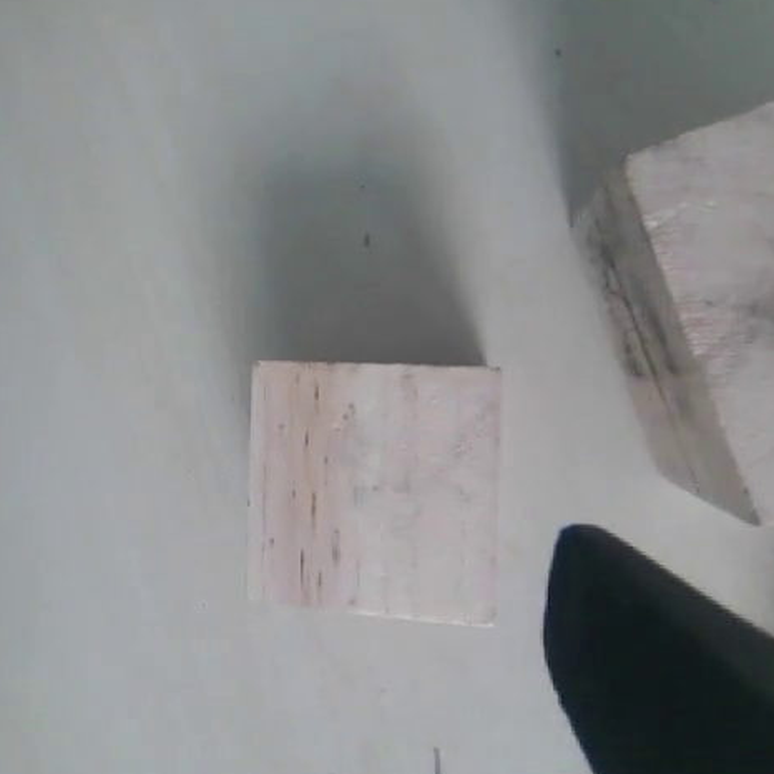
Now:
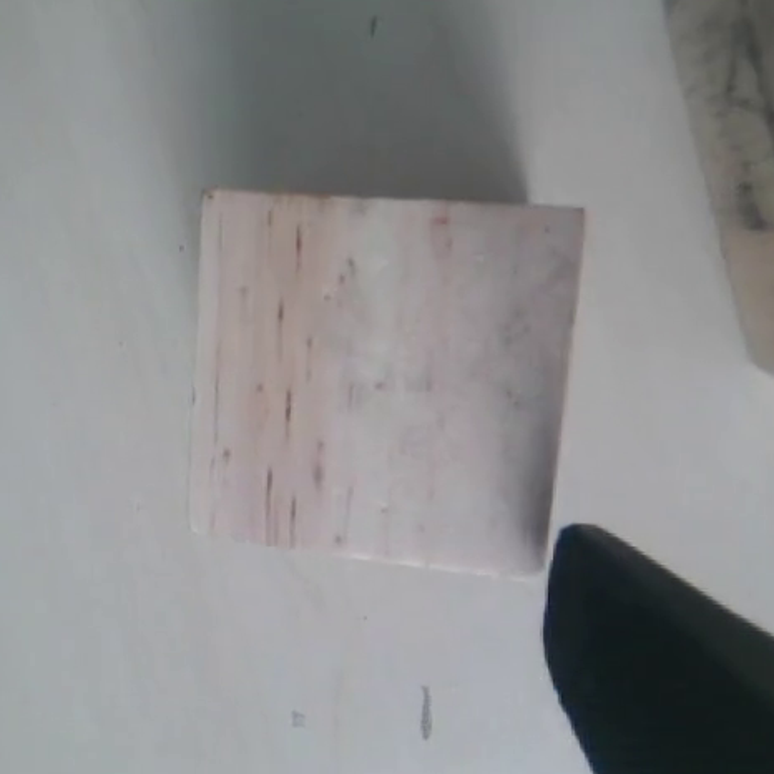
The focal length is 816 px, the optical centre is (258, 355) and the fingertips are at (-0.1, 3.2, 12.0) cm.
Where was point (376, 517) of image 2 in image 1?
[377, 583]
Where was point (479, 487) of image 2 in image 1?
[446, 559]
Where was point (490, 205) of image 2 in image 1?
[439, 366]
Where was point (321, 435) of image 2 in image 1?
[337, 525]
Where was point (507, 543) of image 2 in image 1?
[469, 599]
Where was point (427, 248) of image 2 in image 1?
[400, 395]
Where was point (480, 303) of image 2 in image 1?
[437, 430]
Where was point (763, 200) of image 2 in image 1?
[636, 357]
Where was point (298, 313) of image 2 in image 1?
[318, 440]
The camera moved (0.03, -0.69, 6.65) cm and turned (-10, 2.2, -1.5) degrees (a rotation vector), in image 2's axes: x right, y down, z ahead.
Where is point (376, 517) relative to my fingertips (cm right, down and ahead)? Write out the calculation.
Match in image 1: (377, 583)
Lens distortion: small
With the camera's turn undone = (377, 583) rotated by (10, -2.2, 1.5) degrees = (338, 437)
Shift in y = 437 - 517 = -80 px
Pixels from centre = 437 - 355 = 82 px
Depth = (focal length × move down - pixels from centre × move ahead) / shift = (816 × (-0.69) - 82 × 6.65) / (-80) = (-563.04 - 545.3) / (-80) = -1108.34 / (-80) = 13.9 cm
Right of the camera = (x - centre x) × depth / focal length = (376 - 258) × 13.9 / 816 = 2.0 cm
Down from the camera = (y - centre y) × depth / focal length = (517 - 355) × 13.9 / 816 = 2.8 cm
From the fingertips = (right, down, depth) - fingertips = (2.0, 2.8, 13.9) - (-0.1, 3.2, 12.0) = (2.1, -0.4, 1.9) cm
If I closed now, would that point be between the fingertips? no
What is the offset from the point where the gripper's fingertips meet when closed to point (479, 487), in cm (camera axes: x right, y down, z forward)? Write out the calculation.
Match in image 1: (446, 559)
Lens distortion: small
With the camera's turn undone = (446, 559) rotated by (10, -2.2, 1.5) degrees = (405, 416)
Shift in x = 405 - 479 = -74 px
Pixels from centre = 405 - 258 = 147 px
Depth = (focal length × move right - pixels from centre × move ahead) / shift = (816 × 0.03 - 147 × 6.65) / (-74) = (24.48 - 977.55) / (-74) = -953.07 / (-74) = 12.9 cm
Right of the camera = (x - centre x) × depth / focal length = (479 - 258) × 12.9 / 816 = 3.5 cm
Down from the camera = (y - centre y) × depth / focal length = (487 - 355) × 12.9 / 816 = 2.1 cm
From the fingertips = (right, down, depth) - fingertips = (3.5, 2.1, 12.9) - (-0.1, 3.2, 12.0) = (3.6, -1.1, 0.9) cm
If I closed now, would that point be between the fingertips? maybe
